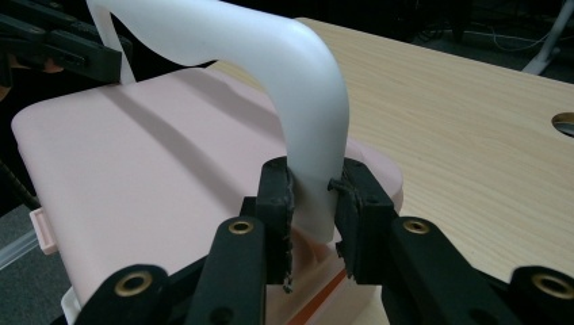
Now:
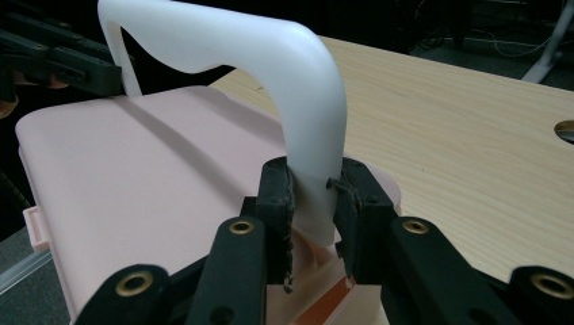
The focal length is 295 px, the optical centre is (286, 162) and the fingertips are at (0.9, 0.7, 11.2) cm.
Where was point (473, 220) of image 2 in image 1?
[468, 208]
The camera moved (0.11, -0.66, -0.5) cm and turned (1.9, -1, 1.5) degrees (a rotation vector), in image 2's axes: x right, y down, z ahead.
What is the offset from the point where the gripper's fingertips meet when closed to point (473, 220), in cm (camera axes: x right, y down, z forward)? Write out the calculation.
Same point in image 1: (468, 208)
Lens distortion: small
Corrected for the turn = (468, 208) rotated by (-1.9, 1, -1.5) degrees = (478, 214)
Shift in y = 214 − 220 = -6 px, too small to triangulate
Estimated depth ≈ 29.9 cm
Right of the camera = (x − centre x) × depth / focal length = (473 − 286) × 29.9 / 295 = 19.0 cm
Down from the camera = (y − centre y) × depth / focal length = (220 − 162) × 29.9 / 295 = 5.9 cm
Offset = (right, down, depth) − fingertips = (19.0, 5.9, 29.9) − (0.9, 0.7, 11.2) = (18.1, 5.2, 18.7) cm
Is that point where the fingertips would close? no
